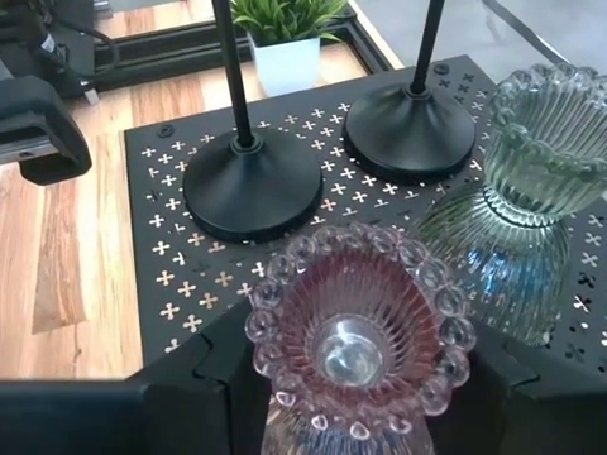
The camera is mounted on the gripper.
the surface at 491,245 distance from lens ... 127 mm
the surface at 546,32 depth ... 1969 mm
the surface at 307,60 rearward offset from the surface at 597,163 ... 320 mm
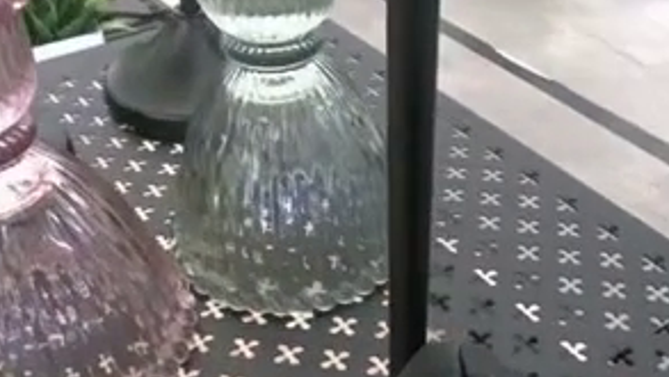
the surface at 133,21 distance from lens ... 494 mm
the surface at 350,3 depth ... 2646 mm
